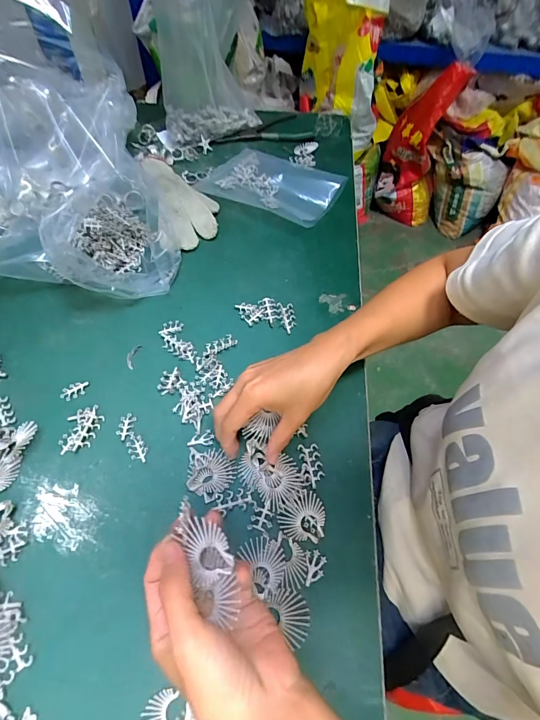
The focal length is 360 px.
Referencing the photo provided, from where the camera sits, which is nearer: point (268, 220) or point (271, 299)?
point (271, 299)

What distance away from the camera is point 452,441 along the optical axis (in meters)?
0.261

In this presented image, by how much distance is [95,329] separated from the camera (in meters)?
0.415

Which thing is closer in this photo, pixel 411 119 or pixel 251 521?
pixel 251 521

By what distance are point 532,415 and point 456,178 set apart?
1672mm

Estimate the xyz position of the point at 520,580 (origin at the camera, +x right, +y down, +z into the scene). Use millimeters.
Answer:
(135, 119, 192)

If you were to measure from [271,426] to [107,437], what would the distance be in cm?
16.2

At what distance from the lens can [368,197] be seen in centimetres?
168.4

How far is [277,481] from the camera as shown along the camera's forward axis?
326 mm

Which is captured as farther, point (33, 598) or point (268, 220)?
point (268, 220)

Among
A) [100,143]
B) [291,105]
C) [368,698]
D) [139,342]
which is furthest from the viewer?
[291,105]

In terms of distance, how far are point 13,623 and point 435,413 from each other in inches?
17.28

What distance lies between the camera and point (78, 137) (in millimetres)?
523

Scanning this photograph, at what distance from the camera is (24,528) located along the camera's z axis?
0.307 meters

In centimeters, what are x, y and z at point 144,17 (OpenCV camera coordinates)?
(-40.5, -110.2, 114.6)

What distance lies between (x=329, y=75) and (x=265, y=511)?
1.598 metres

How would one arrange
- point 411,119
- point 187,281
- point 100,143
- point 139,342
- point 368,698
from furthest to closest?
point 411,119 → point 100,143 → point 187,281 → point 139,342 → point 368,698

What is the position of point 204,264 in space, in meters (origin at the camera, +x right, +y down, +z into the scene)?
(-0.088, -0.129, 0.480)

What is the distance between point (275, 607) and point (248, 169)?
58.2 centimetres

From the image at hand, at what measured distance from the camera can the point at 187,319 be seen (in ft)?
1.396

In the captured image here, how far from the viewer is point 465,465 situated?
244 mm

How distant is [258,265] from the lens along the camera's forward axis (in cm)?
48.1

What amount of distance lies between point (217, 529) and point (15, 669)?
0.189m
